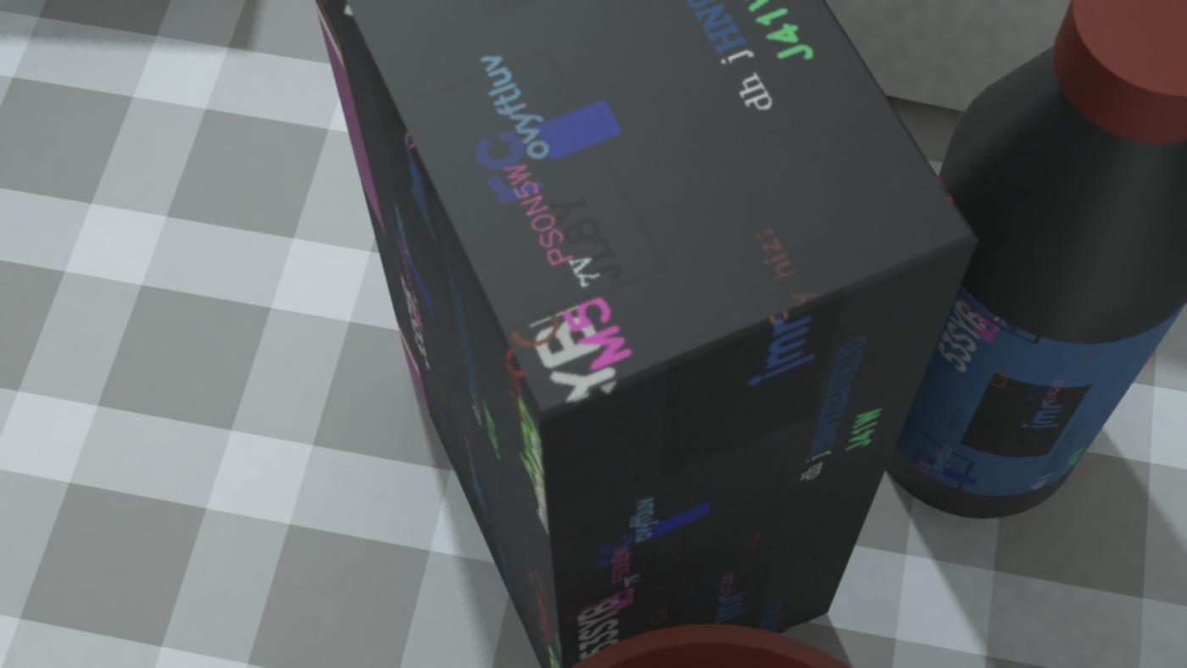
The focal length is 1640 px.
Query: Compare the depth of the spot at (1083,225) and the spot at (605,261); which is closer to the camera?
(1) the spot at (1083,225)
(2) the spot at (605,261)
Result: 2
Query: depth check: the spot at (274,316) vs the spot at (635,454), which is farther
(1) the spot at (635,454)
(2) the spot at (274,316)
Result: 2
Query: what is distance of the spot at (641,654) to the camera
(1) 141 millimetres
(2) 257 millimetres
Result: 2
Query: What's the distance from my viewpoint to the spot at (452,307)?
(1) 154 millimetres
(2) 57 millimetres
(3) 94 millimetres
(4) 251 millimetres
Result: 4
Query: Tell me the distance from the viewpoint to the spot at (1021,80).
(1) 59 millimetres
(2) 281 millimetres
(3) 128 millimetres
Result: 2
